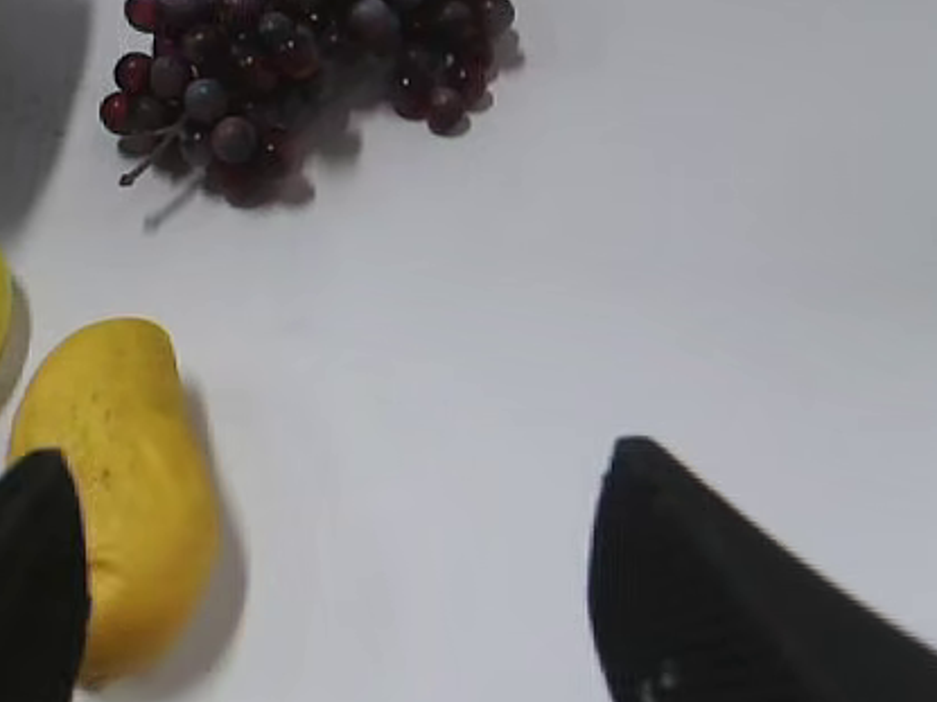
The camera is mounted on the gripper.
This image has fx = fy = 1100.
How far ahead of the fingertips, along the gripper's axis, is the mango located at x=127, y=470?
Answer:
It's 16.0 cm.
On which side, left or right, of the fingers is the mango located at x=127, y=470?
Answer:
My answer: left.
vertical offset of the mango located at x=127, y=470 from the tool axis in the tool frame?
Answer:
Shift 9.4 cm down.
